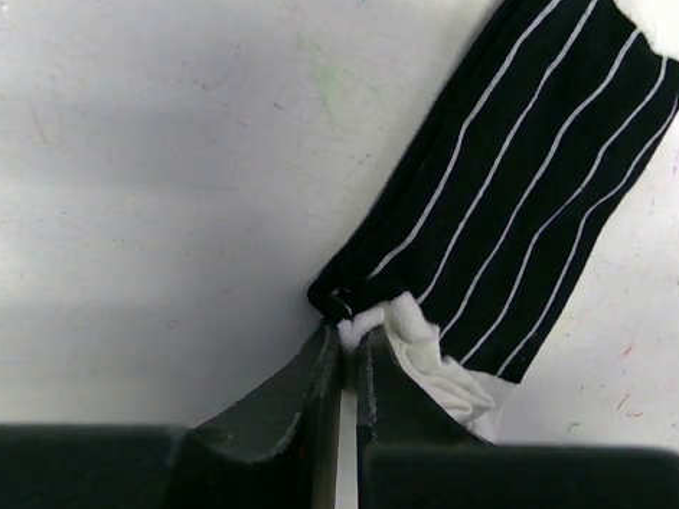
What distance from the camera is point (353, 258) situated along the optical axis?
0.491 ft

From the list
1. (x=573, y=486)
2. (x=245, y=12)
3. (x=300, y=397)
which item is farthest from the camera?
(x=245, y=12)

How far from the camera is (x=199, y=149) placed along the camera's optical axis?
12.4 centimetres

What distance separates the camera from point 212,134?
125mm

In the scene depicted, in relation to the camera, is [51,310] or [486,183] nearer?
[51,310]

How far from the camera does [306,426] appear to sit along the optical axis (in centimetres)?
8.1

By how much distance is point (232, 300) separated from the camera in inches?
5.50

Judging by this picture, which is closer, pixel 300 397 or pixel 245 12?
pixel 300 397

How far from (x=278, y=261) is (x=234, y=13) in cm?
5.7

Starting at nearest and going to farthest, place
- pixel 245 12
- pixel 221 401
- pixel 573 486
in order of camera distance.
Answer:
pixel 573 486
pixel 245 12
pixel 221 401

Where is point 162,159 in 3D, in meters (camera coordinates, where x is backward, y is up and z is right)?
(-0.122, 0.020, -0.037)

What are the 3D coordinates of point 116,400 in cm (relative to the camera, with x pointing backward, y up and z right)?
(-13.5, -3.4, -5.2)

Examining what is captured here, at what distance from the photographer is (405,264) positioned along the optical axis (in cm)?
15.7

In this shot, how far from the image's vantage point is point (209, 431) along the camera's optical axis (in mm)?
76

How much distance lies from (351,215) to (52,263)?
6.9 cm

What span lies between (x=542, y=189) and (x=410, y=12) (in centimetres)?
6.9

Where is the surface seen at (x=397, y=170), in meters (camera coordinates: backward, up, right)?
(-0.149, 0.022, 0.015)

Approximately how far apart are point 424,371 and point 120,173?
100 mm

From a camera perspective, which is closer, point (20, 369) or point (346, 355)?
point (20, 369)

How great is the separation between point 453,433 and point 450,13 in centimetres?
10.7

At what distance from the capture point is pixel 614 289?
209 millimetres

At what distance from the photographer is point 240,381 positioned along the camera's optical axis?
5.82 inches
